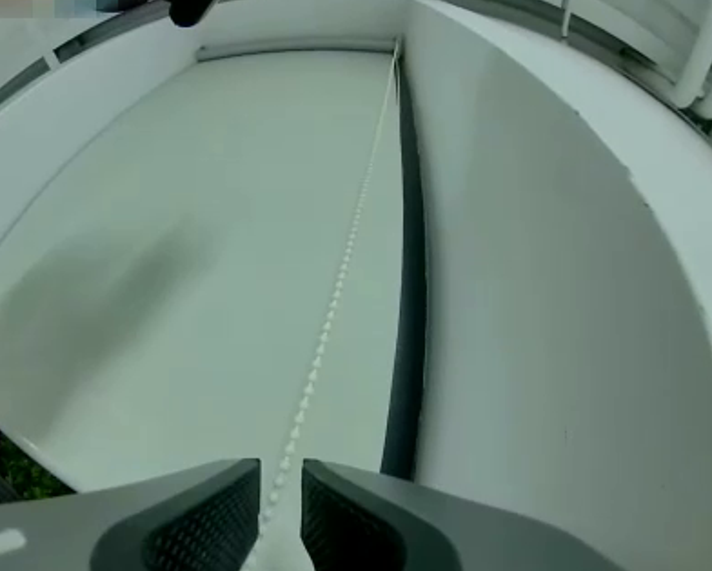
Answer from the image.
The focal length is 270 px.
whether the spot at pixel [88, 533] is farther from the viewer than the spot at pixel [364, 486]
No

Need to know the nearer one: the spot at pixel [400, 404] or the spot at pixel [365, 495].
spot at pixel [365, 495]

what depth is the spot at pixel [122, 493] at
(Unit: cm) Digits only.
4

